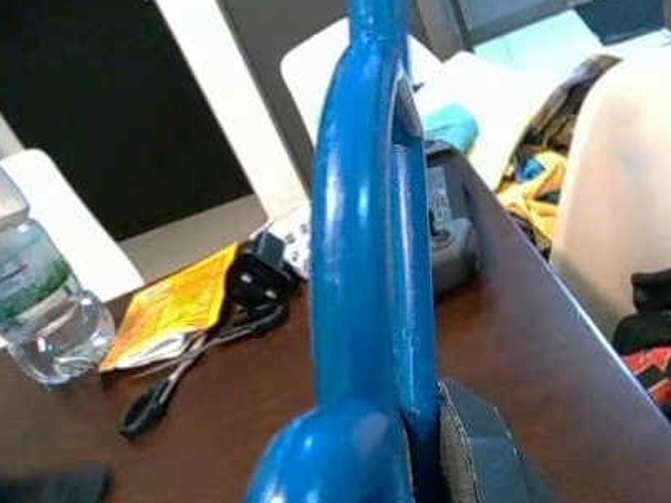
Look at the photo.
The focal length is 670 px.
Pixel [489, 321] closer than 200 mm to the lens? no
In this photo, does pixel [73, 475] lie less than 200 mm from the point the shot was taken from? no
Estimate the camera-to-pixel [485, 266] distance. Maybe 453 mm.
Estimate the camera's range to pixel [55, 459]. Its depth is about 475 mm.
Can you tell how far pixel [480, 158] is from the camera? About 1101 mm from the camera.
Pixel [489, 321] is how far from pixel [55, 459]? Approximately 320 mm.
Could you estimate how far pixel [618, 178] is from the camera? Its depth is about 594 mm.
